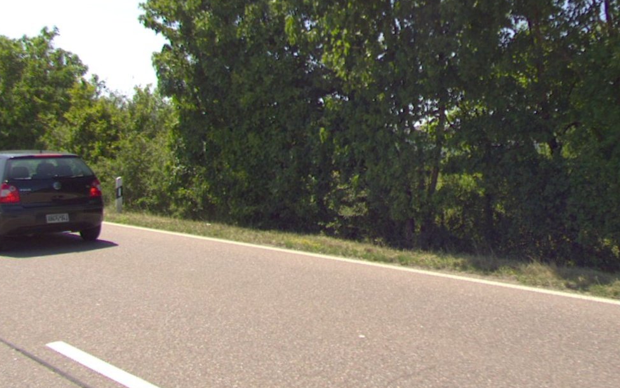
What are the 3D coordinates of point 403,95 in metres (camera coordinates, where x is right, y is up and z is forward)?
(1.48, 1.51, 9.79)

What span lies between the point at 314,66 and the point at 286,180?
252 centimetres

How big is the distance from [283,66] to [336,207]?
2998 millimetres

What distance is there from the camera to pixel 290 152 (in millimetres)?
12764

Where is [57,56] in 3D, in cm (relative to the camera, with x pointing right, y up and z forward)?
(-993, 535, 2600)

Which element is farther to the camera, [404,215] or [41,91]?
[41,91]

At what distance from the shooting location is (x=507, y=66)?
8217 millimetres

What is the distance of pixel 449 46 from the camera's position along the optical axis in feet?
29.0

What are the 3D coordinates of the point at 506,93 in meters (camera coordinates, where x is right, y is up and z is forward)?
(2.82, 1.39, 8.79)

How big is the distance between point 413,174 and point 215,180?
5.87 meters

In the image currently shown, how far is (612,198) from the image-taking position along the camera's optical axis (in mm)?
7898

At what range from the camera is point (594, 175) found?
26.4 ft

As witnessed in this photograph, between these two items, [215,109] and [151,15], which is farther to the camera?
[151,15]

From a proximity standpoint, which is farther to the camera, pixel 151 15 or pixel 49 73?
pixel 49 73

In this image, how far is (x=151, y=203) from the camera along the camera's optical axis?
8777 mm

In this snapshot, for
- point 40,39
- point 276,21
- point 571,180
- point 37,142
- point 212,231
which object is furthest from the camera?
point 40,39

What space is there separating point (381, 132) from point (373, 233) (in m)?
1.73

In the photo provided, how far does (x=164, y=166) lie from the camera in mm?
16128

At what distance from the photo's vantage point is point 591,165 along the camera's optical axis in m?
8.06

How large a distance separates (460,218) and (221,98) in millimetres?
5997

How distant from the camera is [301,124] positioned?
11986 millimetres

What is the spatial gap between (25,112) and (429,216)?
1805cm

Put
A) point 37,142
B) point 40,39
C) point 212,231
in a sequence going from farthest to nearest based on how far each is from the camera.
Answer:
point 40,39 > point 37,142 > point 212,231
